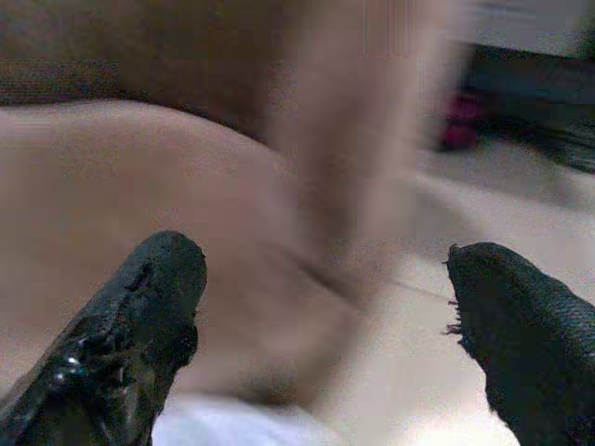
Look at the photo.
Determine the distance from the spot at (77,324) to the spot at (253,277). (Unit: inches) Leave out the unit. 11.9
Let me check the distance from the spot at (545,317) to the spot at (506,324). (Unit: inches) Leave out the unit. 0.4
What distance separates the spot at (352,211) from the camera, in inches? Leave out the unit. 13.3
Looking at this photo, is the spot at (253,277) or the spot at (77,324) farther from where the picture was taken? spot at (253,277)
